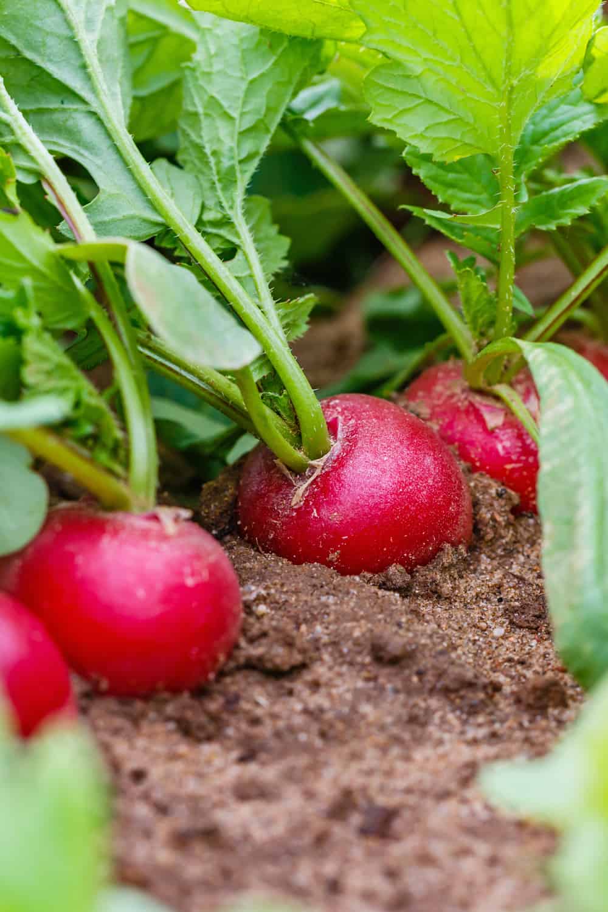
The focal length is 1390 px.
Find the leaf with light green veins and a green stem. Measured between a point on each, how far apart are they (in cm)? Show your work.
Leaf with light green veins: pixel (239, 127), depth: about 21.6 cm
Green stem: pixel (209, 259), depth: about 19.6 cm
Gap across the image: about 2.3 cm
Depth gap = 21.6 - 19.6 = 2.0 cm
Total distance = sqrt(gap across the image^2 + depth gap^2) = sqrt(2.3^2 + 2.0^2) = 3.0 cm
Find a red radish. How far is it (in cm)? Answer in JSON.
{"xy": [360, 494], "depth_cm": 19.6}
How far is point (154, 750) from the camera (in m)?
0.157
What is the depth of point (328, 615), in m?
0.181
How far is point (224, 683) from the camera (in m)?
0.171
